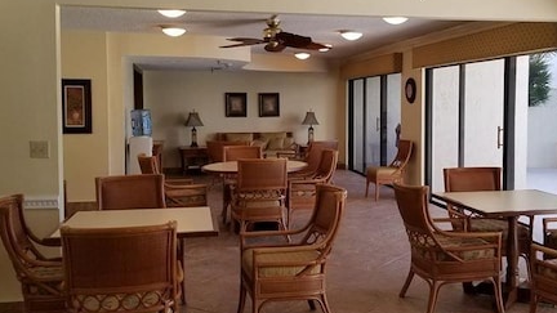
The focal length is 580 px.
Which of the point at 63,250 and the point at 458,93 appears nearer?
the point at 63,250

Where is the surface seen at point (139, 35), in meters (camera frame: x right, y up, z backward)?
(-1.91, 1.68, -8.26)

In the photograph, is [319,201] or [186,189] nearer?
[319,201]

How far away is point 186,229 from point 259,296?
643 millimetres

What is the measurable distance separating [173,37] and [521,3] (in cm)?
521

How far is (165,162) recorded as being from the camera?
12862 millimetres

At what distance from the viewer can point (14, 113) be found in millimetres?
3996

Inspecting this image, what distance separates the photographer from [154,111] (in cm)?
1263

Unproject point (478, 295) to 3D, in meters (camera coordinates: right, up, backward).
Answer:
(1.47, -1.02, -4.17)

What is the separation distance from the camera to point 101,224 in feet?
11.0

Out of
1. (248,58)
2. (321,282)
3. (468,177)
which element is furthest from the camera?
(248,58)

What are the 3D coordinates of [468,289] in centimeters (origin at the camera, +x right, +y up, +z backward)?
(141, -99, -422)

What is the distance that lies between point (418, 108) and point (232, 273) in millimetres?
4593

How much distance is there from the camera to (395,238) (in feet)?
20.0

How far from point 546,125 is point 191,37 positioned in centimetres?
536

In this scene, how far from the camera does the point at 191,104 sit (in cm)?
1275

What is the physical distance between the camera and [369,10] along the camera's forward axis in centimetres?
434

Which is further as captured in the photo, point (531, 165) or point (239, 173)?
point (531, 165)

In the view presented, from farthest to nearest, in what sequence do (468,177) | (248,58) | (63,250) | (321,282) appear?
1. (248,58)
2. (468,177)
3. (321,282)
4. (63,250)

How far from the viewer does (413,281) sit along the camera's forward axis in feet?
15.0

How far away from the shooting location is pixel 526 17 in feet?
14.8

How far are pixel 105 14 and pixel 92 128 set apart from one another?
1.84 m

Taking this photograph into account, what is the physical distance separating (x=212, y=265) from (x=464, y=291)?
219 cm
